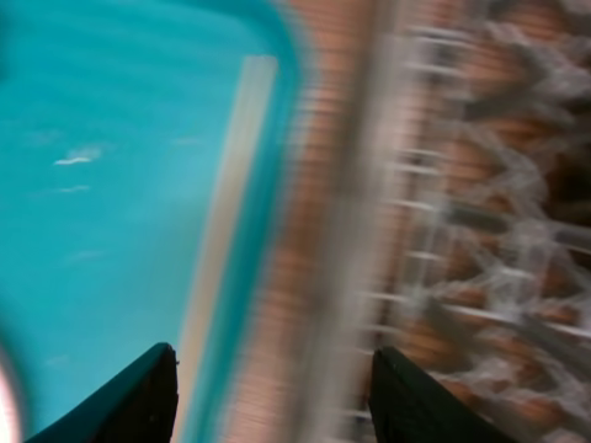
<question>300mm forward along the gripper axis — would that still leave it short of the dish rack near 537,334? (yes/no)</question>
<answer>No</answer>
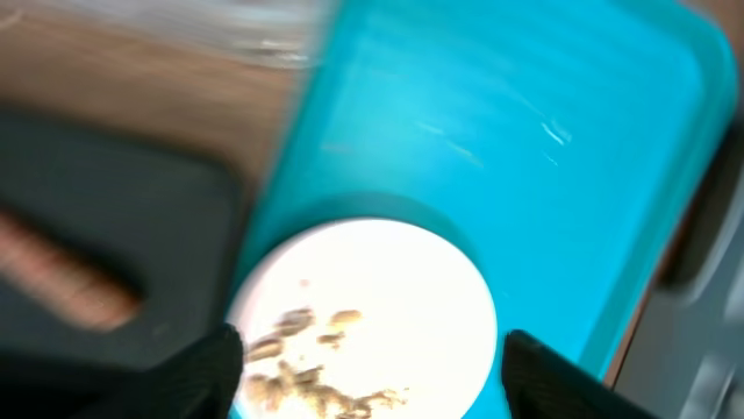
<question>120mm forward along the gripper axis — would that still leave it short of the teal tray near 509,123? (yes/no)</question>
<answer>Yes</answer>
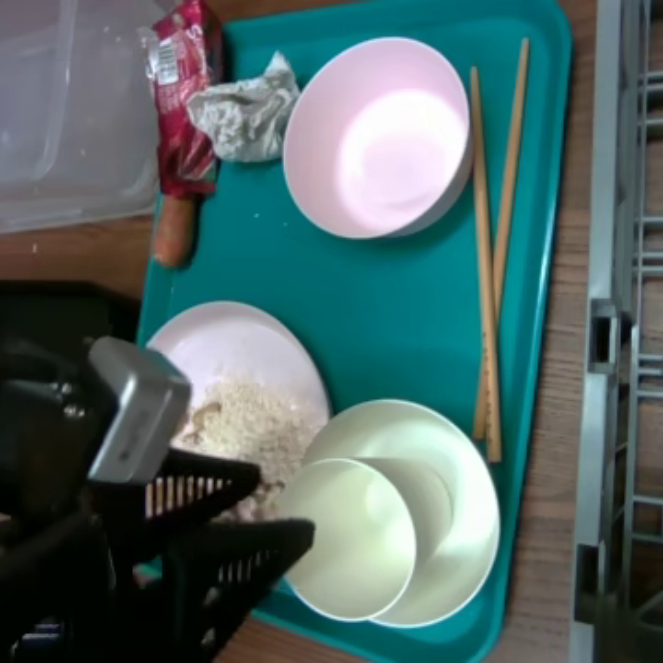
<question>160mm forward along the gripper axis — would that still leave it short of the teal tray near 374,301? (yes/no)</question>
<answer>Yes</answer>
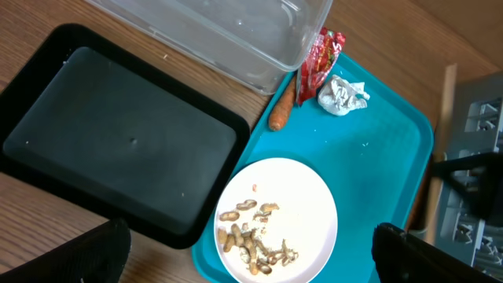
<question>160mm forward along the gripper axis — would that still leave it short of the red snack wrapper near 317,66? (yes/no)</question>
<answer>Yes</answer>
